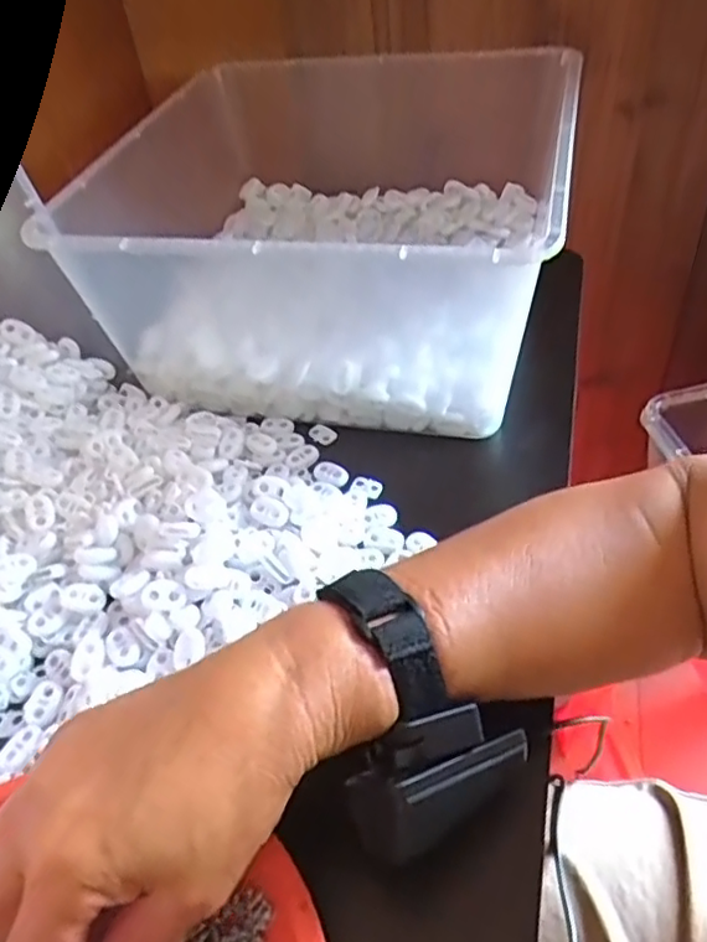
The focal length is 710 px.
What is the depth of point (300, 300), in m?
0.440
